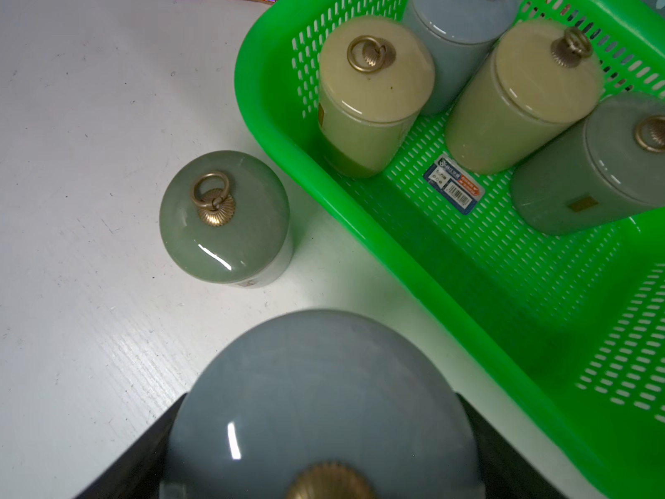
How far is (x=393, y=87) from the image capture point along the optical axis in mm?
181

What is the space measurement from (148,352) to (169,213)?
0.134m

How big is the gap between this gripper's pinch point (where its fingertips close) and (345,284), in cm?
16.2

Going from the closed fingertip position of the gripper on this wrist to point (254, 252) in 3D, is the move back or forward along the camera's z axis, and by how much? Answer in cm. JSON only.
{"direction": "forward", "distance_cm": 6.9}

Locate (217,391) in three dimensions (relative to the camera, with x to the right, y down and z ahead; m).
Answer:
(-0.029, 0.033, 0.070)

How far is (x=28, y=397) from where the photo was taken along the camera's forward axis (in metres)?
0.214

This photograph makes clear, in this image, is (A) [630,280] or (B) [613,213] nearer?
(B) [613,213]

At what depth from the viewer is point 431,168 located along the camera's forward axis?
0.279 meters

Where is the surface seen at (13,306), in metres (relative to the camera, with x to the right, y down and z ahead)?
(-0.273, 0.045, 0.224)

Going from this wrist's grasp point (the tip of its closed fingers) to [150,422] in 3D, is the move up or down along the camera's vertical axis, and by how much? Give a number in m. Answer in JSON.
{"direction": "down", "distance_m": 0.081}

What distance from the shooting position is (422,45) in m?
0.197

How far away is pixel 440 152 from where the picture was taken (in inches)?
11.26

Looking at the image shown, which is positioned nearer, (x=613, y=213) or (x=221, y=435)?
(x=221, y=435)

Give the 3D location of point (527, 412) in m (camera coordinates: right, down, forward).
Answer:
(0.106, 0.083, 0.159)

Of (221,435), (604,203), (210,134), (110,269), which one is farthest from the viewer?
(210,134)

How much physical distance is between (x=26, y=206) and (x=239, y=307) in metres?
0.214

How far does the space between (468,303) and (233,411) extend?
0.242m

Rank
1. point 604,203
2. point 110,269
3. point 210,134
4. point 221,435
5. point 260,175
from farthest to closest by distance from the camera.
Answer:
point 210,134, point 110,269, point 604,203, point 260,175, point 221,435

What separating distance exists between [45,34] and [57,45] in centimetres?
1.9

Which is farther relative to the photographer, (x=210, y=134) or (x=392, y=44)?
(x=210, y=134)

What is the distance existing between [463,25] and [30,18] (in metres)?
0.419

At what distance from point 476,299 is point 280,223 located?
0.194 m

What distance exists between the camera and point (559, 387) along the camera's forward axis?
243 mm

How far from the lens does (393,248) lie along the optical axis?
16.3 centimetres

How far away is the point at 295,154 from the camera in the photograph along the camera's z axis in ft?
0.548

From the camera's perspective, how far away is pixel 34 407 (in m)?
0.213

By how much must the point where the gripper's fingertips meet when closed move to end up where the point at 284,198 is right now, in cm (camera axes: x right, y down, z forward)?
(-2.6, -8.0, 8.0)
